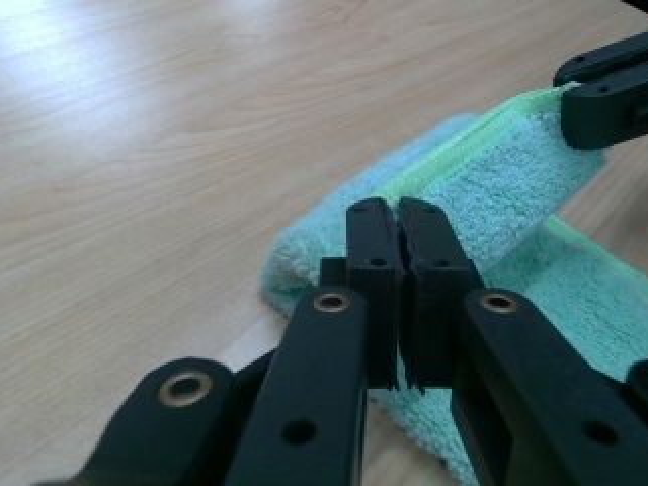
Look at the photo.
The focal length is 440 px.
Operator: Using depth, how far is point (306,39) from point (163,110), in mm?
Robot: 109 mm.
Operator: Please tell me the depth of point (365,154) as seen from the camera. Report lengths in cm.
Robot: 22.4 cm.
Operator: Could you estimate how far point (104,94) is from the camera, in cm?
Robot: 23.2 cm.
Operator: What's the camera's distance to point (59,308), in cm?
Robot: 16.3 cm.
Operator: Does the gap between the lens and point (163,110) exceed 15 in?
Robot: No.
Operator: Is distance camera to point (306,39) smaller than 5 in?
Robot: No.
